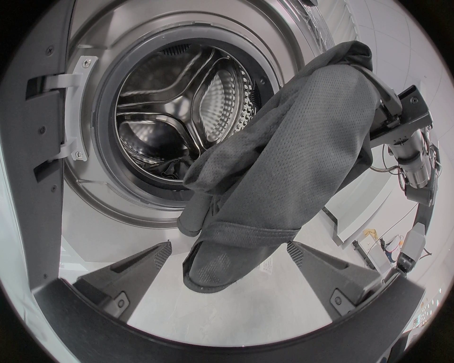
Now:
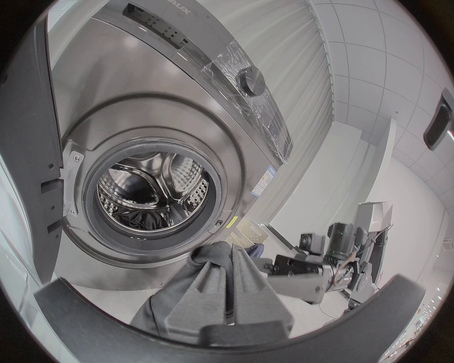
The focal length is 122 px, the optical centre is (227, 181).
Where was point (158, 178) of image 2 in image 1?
[188, 124]
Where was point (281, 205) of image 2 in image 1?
hidden
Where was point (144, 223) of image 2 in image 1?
[178, 174]
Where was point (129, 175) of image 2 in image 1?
[153, 126]
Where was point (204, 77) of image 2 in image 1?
out of view
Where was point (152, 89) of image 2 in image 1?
out of view
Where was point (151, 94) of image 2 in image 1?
out of view
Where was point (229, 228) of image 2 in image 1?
hidden
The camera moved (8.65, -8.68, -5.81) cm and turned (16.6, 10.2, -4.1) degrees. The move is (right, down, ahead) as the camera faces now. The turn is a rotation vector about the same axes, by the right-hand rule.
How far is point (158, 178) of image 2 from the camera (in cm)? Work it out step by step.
Same point in image 1: (188, 124)
Lens distortion: too large to triangulate
Depth ≈ 48.6 cm
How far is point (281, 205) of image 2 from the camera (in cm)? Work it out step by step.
Same point in image 1: hidden, so can't triangulate
Depth ≈ 238.7 cm
